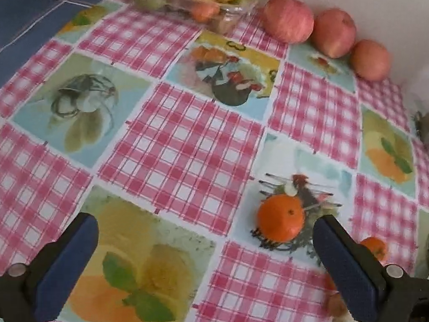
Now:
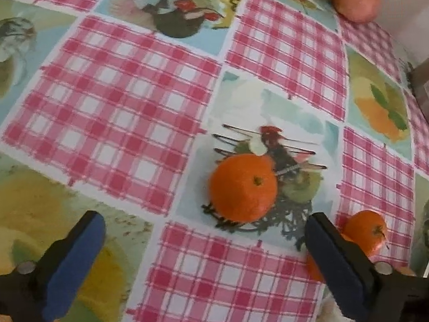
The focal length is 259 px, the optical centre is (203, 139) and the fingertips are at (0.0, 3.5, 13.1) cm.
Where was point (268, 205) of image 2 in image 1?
[298, 231]
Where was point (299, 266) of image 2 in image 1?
[319, 279]
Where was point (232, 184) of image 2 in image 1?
[273, 213]
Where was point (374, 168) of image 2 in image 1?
[381, 205]
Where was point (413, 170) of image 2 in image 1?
[416, 206]
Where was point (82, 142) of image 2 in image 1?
[164, 182]
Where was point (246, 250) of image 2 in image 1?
[281, 264]
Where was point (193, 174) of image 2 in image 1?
[244, 209]
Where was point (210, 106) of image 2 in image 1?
[256, 159]
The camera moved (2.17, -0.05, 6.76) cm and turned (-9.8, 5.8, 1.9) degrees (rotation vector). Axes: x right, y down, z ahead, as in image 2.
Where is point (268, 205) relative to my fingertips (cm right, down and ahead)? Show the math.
Match in image 1: (298, 231)
Lens distortion: too large to triangulate
Depth by eye ~ 14.2 cm
Right of the camera ~ 3.8 cm
Down from the camera ~ 3.8 cm
Offset = (right, down, depth) - fingertips = (3.8, 3.8, 14.2) - (0.0, 3.5, 13.1) = (3.8, 0.3, 1.1) cm
Would the fingertips close on that exact spot? maybe
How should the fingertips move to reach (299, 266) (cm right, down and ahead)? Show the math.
Match in image 1: (319, 279)
Lens distortion: too large to triangulate
Depth by eye ~ 15.6 cm
Right of the camera ~ 6.7 cm
Down from the camera ~ 8.9 cm
Offset = (right, down, depth) - fingertips = (6.7, 8.9, 15.6) - (0.0, 3.5, 13.1) = (6.7, 5.4, 2.5) cm
Would the fingertips close on that exact spot? no
